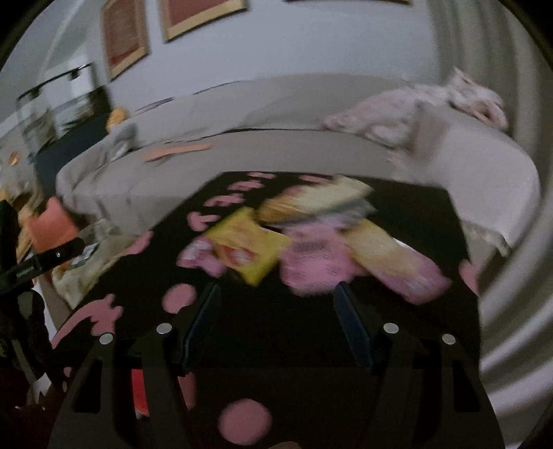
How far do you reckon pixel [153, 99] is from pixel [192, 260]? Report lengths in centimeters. About 179.9 cm
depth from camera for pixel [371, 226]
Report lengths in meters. About 0.233 m
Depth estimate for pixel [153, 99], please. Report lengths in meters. About 1.311 m
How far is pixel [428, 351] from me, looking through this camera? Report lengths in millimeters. About 55 mm
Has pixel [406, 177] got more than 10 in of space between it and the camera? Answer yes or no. Yes
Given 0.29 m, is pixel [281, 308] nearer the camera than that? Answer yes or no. Yes
